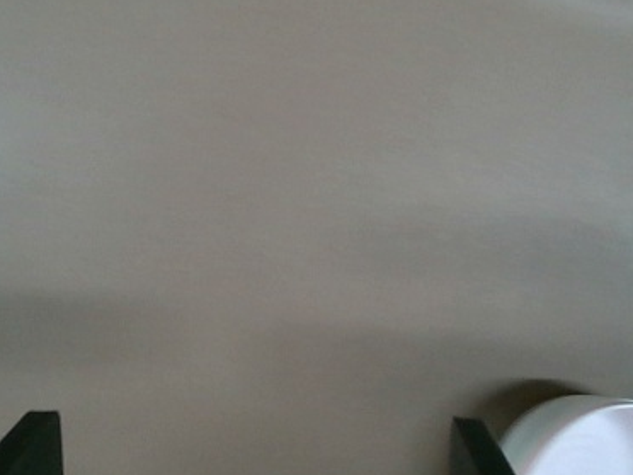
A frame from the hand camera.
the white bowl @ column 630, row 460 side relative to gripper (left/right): Right.
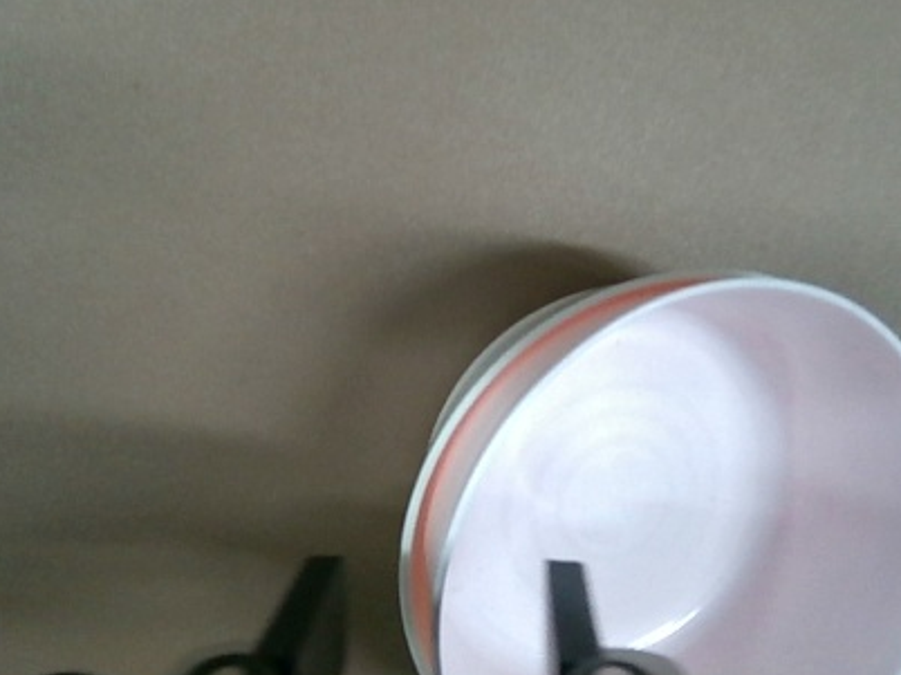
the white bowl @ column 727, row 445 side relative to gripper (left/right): Right.
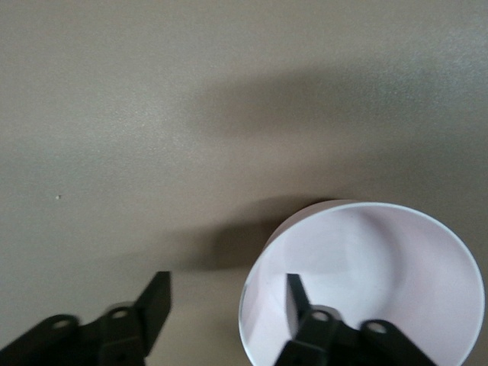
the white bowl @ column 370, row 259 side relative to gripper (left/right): Right.
